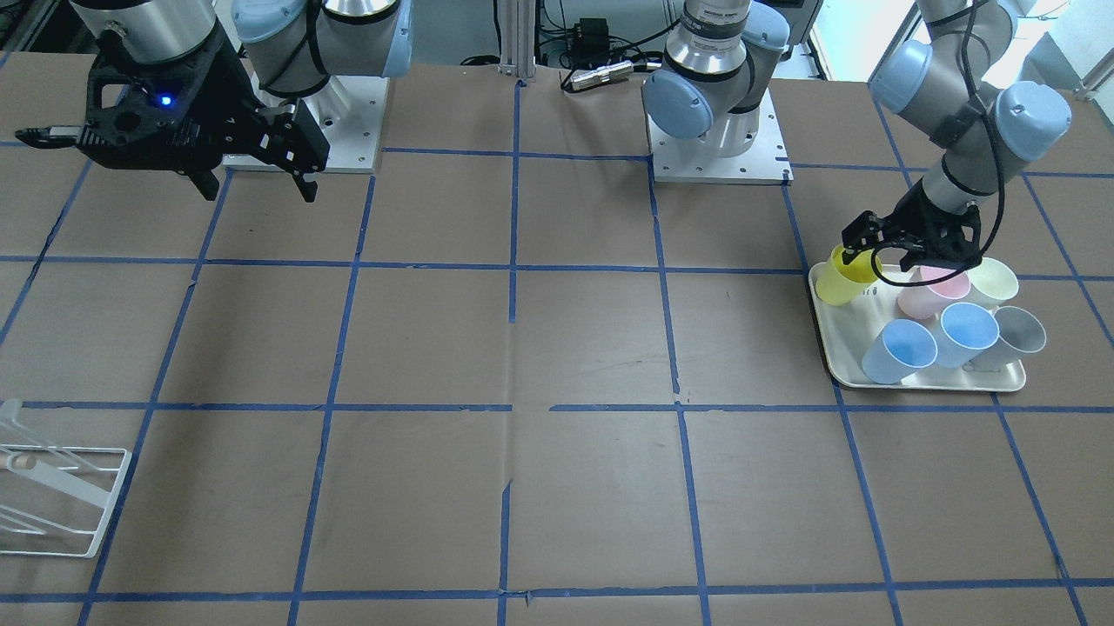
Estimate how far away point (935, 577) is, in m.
0.77
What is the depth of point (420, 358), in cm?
88.7
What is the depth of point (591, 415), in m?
0.85
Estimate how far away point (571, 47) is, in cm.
224.9
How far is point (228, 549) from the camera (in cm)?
74.2
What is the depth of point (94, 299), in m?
0.91
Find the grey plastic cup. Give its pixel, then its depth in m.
(1019, 332), 0.894 m
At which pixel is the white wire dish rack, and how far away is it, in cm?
(36, 469), 63.9 cm
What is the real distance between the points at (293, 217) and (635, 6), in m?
1.90
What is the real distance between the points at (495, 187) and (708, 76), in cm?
39.1
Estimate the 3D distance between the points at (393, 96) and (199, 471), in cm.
73.6
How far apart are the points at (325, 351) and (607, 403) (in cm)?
41.5
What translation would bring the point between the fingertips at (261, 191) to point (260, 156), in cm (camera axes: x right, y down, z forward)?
3.2, -1.6, -6.7
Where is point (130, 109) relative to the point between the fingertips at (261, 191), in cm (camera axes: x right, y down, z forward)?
0.1, -1.6, -17.4
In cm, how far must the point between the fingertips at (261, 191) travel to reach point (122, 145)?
18.1
